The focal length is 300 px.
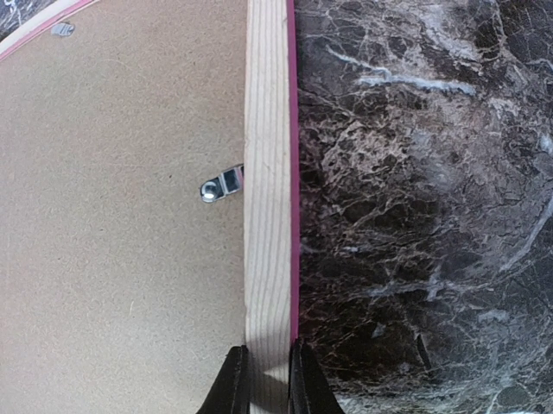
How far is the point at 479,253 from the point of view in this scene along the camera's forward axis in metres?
0.089

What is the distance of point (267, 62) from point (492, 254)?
0.350 ft

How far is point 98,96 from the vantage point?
0.115m

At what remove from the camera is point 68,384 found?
0.382 ft

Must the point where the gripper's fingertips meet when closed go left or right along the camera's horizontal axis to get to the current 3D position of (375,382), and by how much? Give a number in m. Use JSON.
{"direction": "right", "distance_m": 0.041}

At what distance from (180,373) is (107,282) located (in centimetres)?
4.9

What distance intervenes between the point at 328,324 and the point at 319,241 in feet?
0.103

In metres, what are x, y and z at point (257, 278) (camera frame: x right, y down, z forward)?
(-0.003, 0.021, 0.086)

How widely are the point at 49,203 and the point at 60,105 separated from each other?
51mm

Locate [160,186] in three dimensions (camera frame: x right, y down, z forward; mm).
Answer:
(-41, -8, 106)

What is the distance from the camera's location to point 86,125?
4.54 inches

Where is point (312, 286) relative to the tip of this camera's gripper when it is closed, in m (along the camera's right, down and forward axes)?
(0.015, -0.023, 0.010)

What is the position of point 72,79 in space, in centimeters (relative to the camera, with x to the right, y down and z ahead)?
(-10.2, -6.6, 12.0)

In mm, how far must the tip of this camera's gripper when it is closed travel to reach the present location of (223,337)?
19

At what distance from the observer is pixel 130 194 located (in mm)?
108

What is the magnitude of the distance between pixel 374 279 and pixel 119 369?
0.381 ft

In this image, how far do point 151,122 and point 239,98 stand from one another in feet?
0.121

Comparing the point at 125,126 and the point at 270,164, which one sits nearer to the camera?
the point at 270,164

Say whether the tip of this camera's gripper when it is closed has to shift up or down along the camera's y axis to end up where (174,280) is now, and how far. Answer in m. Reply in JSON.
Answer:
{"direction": "up", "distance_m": 0.025}

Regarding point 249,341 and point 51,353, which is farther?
point 51,353

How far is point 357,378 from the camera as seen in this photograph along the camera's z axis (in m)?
0.099

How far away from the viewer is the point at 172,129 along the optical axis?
0.106m

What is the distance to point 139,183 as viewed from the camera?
0.353 feet

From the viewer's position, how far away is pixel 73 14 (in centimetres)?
12.6

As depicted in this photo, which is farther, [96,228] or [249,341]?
[96,228]
